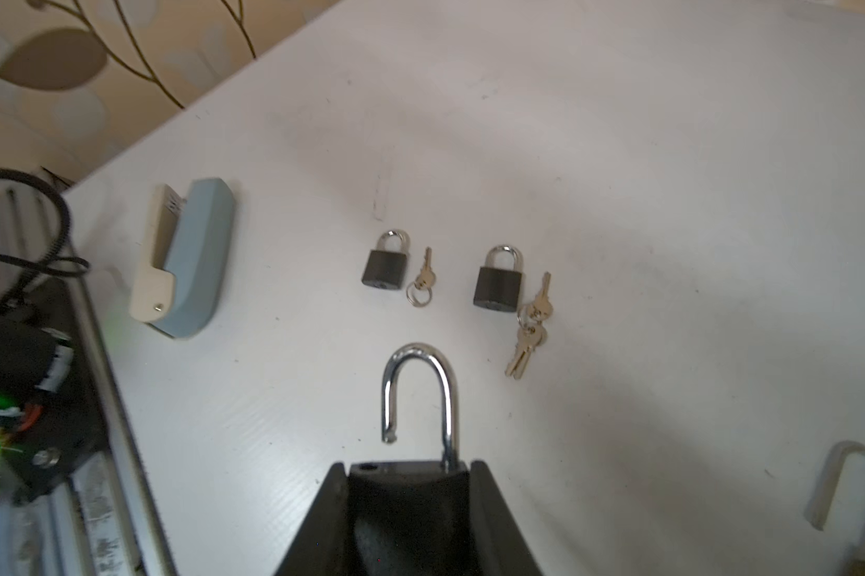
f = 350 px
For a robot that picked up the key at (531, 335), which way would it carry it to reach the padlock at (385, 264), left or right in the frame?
left
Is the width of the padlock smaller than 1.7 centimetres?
Nope.
